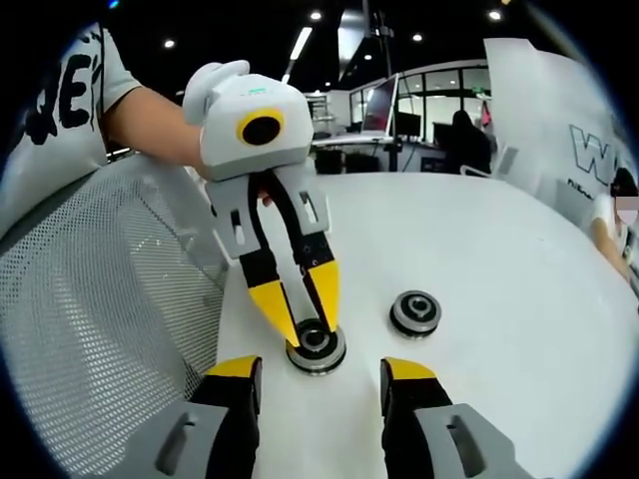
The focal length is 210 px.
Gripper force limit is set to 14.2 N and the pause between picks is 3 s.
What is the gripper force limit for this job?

14.2 N

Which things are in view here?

Grippers, round metal parts, white table, mesh container, screens, people

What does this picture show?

A white gripper with yellow-tipped jaws is at one of two round metal parts on a white table.

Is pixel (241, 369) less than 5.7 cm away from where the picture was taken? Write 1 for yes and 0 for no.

0

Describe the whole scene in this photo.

A white hand-held gripper with yellow-tipped jaws reaches down to one of two round metal parts on a white table, with a grey mesh container on the left. Another pair of yellow-tipped jaws shows at the bottom edge. Behind the table is an indoor space with ceiling lights, screens and a few people.

